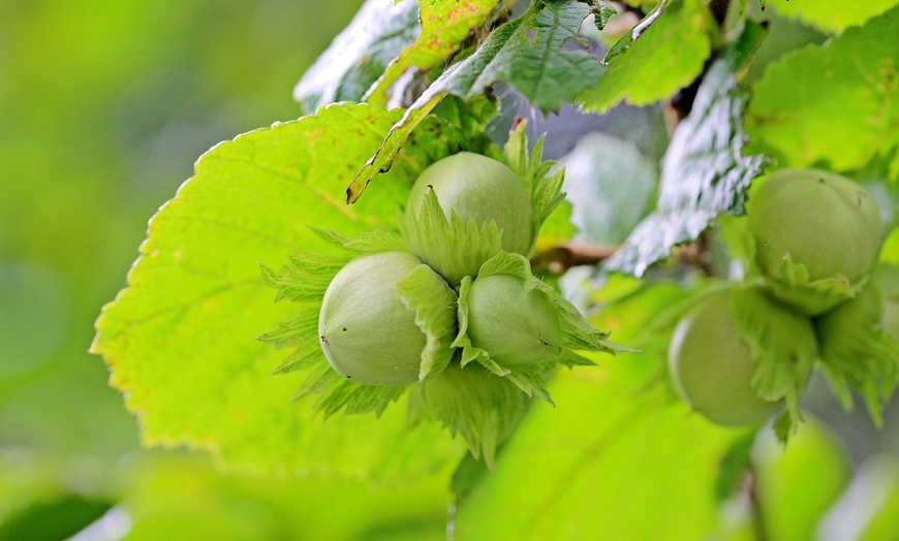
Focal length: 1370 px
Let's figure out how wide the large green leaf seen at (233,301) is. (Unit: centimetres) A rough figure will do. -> Somewhere near 5 centimetres.
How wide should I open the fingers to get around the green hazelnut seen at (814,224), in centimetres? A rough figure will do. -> About 2 centimetres.
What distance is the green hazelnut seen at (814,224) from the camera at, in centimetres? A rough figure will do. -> Close to 18 centimetres.
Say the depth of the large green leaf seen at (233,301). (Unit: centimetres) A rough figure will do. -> 19 centimetres, roughly.
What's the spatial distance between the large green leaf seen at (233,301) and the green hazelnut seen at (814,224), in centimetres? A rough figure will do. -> Somewhere around 8 centimetres.
